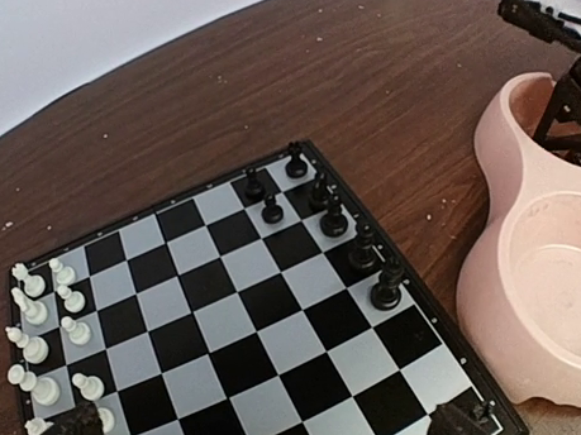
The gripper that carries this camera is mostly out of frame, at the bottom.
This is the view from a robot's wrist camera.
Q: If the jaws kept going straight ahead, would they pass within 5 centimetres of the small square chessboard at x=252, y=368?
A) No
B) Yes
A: A
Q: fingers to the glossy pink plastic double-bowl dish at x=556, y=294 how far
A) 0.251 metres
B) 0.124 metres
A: A
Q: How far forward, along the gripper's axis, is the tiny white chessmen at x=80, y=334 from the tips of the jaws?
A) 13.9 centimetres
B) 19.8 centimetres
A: A
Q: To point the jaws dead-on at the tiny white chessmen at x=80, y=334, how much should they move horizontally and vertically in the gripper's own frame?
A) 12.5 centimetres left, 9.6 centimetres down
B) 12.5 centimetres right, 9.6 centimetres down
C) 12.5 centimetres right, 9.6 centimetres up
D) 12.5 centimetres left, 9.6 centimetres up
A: A
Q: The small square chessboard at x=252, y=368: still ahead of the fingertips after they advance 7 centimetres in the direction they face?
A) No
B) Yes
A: B
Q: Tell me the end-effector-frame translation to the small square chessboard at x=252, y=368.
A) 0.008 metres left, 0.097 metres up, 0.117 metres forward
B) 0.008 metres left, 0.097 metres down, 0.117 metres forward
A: B
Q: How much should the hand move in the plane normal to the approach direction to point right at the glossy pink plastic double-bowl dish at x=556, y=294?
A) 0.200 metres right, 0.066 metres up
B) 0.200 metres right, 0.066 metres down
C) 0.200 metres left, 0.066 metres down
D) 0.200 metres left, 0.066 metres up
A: B
